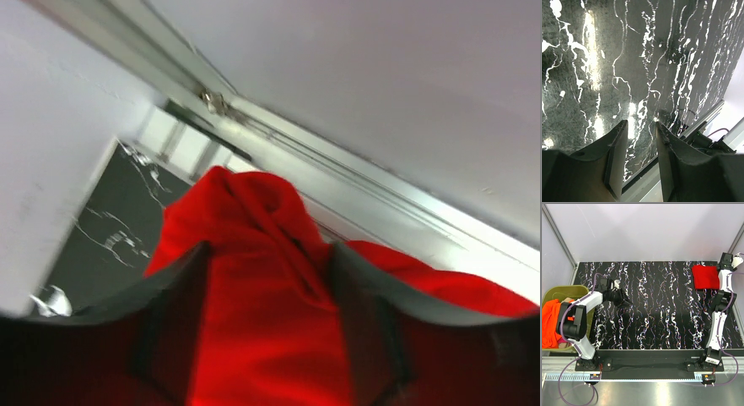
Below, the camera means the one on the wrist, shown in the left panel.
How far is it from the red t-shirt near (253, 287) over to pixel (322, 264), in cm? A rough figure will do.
3 cm

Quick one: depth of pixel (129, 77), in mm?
202 mm

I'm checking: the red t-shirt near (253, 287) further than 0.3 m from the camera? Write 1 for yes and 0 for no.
0

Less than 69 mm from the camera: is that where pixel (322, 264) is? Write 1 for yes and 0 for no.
0

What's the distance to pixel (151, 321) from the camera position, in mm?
81 mm

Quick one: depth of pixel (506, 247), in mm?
188 mm

